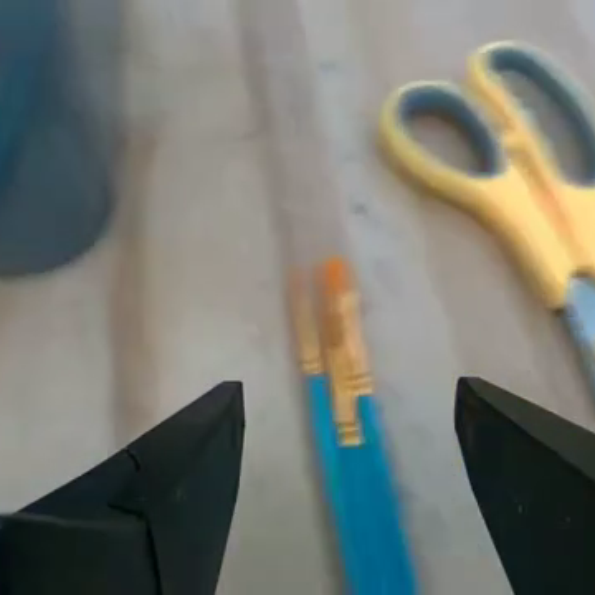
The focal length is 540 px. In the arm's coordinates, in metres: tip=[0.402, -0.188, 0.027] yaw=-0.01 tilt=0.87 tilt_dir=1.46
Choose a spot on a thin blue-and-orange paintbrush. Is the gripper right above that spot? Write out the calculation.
Thin blue-and-orange paintbrush: at (341, 412)
Where the gripper would land: (323, 436)
Gap right in the picture ≈ 0.005 m
Gap up in the picture ≈ 0.006 m
Picture right, in the arm's axes = (cos(yaw), sin(yaw)) = (cos(-0.01), sin(-0.01)) = (1.000, -0.010)
Picture up, in the arm's axes = (-sin(yaw), cos(yaw)) = (0.010, 1.000)
Move = gap right · picture right + gap up · picture up = 0.005 · (1.000, -0.010) + 0.006 · (0.010, 1.000) = (0.005, 0.006) m
Target = tip + move = (0.402, -0.188) + (0.005, 0.006) = (0.407, -0.182) m
Distance to move = √(0.005² + 0.006²) = 0.008 m
Lined up (within 0.02 m)? 0.008 < 0.02, so yes
